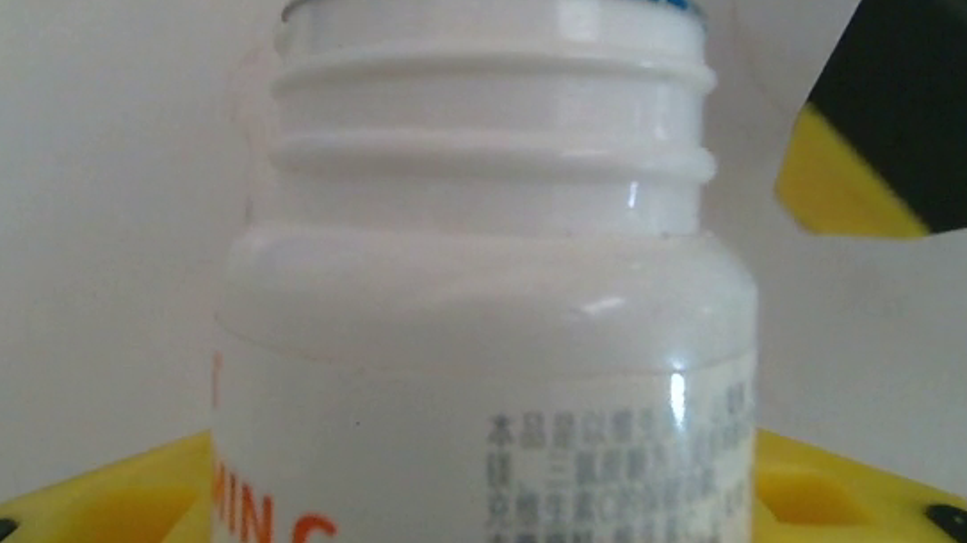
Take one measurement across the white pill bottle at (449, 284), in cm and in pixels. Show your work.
Real span ≈ 4.3 cm
Edge pixels: (228, 284), (752, 284)
Apparent span = 752 - 228 = 524 px
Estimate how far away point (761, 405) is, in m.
0.25
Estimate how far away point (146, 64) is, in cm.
35.6
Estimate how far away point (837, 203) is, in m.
0.15
